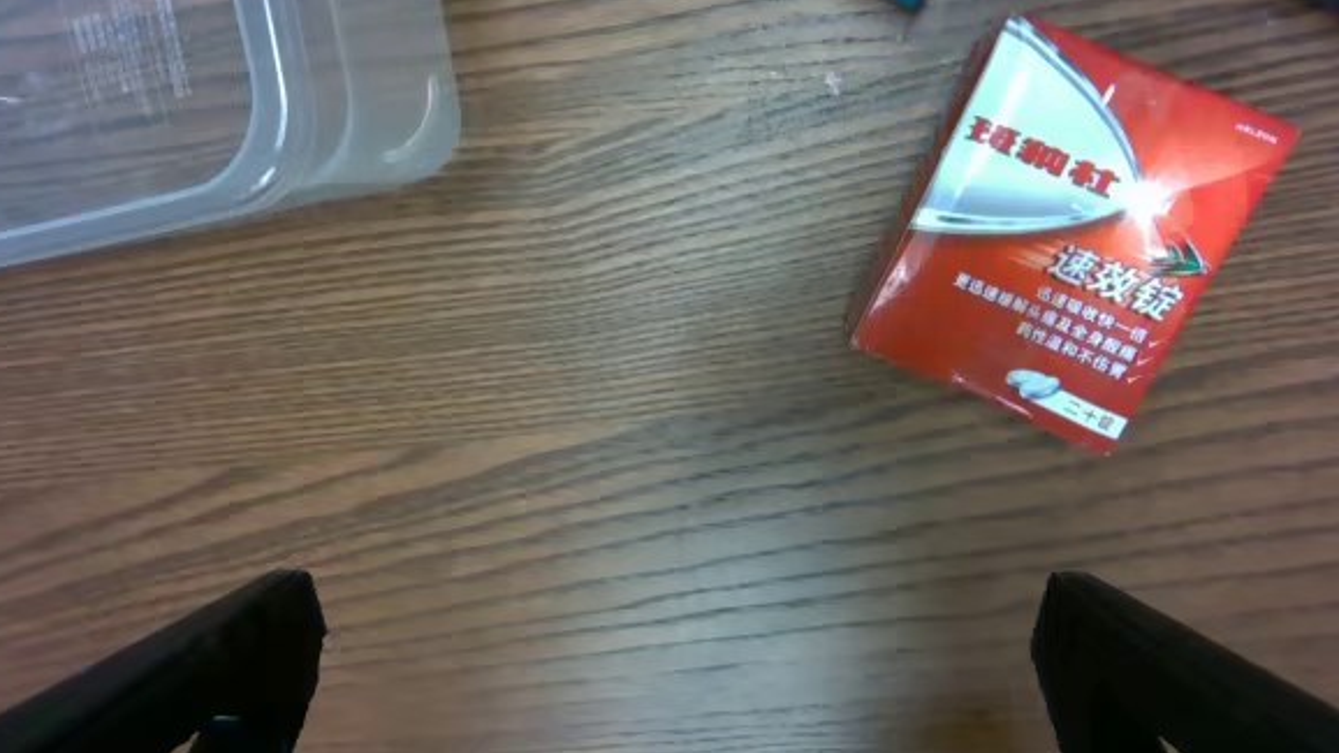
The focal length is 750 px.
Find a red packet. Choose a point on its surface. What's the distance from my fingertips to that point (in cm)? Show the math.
Where the fingertips would meet: at (665, 613), depth ~ 9.5 cm
Red packet: at (1099, 170), depth ~ 17.6 cm
Forward = object depth - fingertip depth = 17.6 - 9.5 = 8.1 cm
Right of the fingertips ~ 10.2 cm
Down from the fingertips ~ -7.4 cm
Distance = sqrt(forward**2 + right**2 + down**2) = sqrt(8.1**2 + 10.2**2 + (-7.4)**2) = 15.0 cm
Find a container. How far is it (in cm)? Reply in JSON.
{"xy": [193, 70], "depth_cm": 24.4}
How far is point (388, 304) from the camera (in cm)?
24.8
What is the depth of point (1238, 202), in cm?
17.2
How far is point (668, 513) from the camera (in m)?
0.244
